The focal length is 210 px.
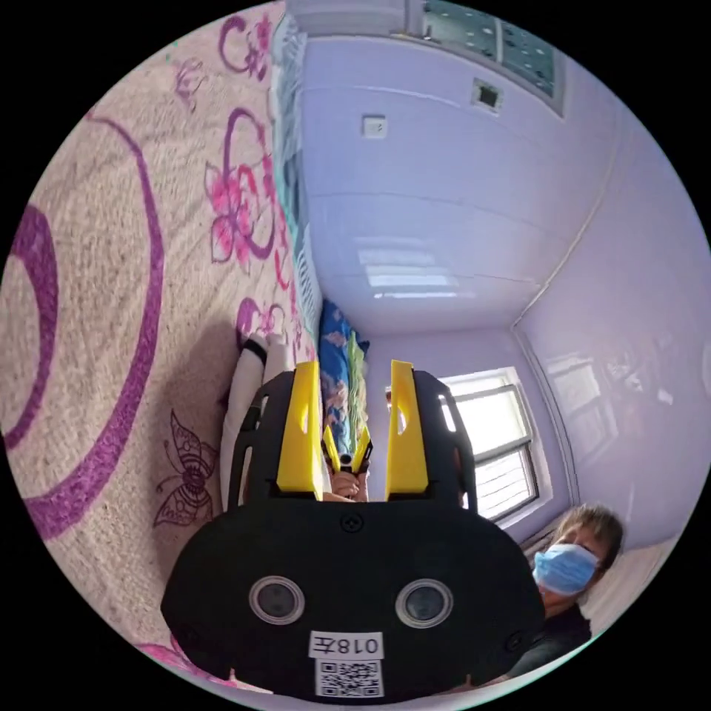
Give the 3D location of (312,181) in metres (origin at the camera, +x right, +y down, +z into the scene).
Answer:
(-0.251, -0.979, 0.867)

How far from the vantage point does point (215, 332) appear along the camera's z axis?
0.181 meters

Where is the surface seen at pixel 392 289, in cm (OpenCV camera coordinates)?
(28.9, -61.3, 169.2)

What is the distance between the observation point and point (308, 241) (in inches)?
40.41

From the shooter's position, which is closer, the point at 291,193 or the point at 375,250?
the point at 291,193

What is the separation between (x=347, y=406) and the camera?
1.292m

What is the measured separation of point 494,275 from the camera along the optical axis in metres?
1.609

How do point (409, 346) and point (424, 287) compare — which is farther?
point (409, 346)

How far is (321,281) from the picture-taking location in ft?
4.948

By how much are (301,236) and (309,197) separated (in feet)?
1.369

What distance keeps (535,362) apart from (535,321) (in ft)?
1.780

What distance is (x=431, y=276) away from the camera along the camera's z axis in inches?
63.25

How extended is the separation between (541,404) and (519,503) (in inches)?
50.46

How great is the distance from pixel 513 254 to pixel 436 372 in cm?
139.9

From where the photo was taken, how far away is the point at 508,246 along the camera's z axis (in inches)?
51.98

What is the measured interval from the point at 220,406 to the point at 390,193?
4.471 ft

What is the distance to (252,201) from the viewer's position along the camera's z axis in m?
0.251

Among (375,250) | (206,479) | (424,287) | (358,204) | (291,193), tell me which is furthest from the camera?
(424,287)

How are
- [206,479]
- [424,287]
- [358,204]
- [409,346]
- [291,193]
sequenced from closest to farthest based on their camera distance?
1. [206,479]
2. [291,193]
3. [358,204]
4. [424,287]
5. [409,346]

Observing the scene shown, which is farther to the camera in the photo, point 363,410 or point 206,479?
point 363,410

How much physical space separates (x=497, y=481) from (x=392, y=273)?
100.34 inches

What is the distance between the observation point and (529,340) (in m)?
2.214

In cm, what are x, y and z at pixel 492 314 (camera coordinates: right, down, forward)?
(161.5, -56.4, 215.4)
